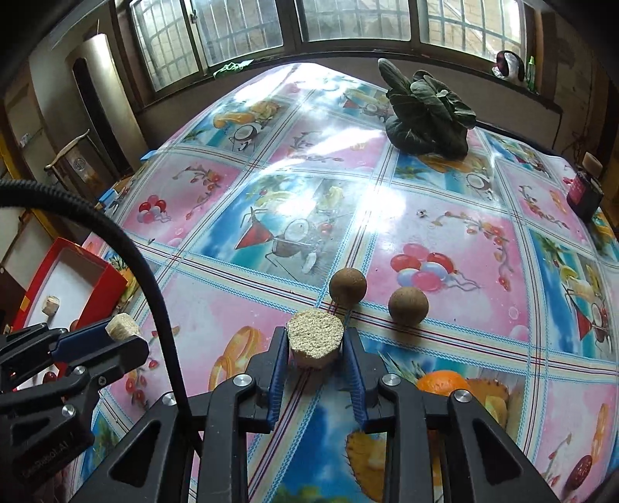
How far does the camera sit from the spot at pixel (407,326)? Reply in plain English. The picture puts the spot at pixel (407,326) at a depth of 0.131 meters.
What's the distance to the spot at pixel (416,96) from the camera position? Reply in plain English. The range from the camera to the spot at pixel (416,96) is 0.216 meters.
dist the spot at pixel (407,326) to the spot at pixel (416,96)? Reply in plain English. Measured point to point, the spot at pixel (407,326) and the spot at pixel (416,96) are 0.279 meters apart.
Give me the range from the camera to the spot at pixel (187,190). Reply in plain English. Relative to the camera, the spot at pixel (187,190) sits at a depth of 0.245 meters.
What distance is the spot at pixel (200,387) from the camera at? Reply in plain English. As far as I can tell, the spot at pixel (200,387) is 0.124 meters from the camera.
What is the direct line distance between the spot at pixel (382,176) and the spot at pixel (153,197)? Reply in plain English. distance from the spot at pixel (382,176) to the spot at pixel (153,197) is roughly 0.273 meters
